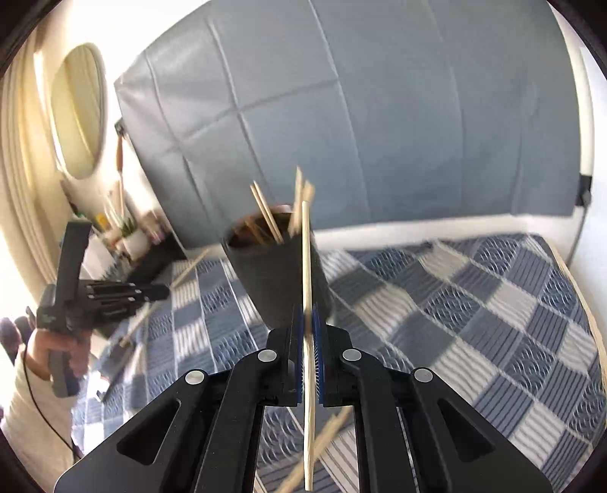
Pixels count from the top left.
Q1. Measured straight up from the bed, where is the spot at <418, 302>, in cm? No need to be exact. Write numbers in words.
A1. Zero centimetres

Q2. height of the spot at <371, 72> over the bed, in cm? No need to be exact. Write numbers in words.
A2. Thirty-two centimetres

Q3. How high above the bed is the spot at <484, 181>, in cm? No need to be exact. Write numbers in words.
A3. Nine centimetres

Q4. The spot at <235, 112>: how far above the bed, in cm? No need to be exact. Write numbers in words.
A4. Thirty-one centimetres

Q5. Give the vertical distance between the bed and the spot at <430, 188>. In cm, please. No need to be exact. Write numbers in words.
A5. Eight centimetres

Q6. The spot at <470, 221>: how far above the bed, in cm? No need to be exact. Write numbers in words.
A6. Zero centimetres

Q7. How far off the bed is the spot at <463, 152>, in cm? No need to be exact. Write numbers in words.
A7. Fifteen centimetres

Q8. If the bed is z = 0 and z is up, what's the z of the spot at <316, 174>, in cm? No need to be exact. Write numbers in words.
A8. Fourteen centimetres

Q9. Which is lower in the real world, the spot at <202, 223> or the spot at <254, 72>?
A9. The spot at <202, 223>

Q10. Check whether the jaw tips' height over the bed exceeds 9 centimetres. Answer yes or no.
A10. Yes

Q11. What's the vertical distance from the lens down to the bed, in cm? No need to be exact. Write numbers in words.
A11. Twenty-seven centimetres

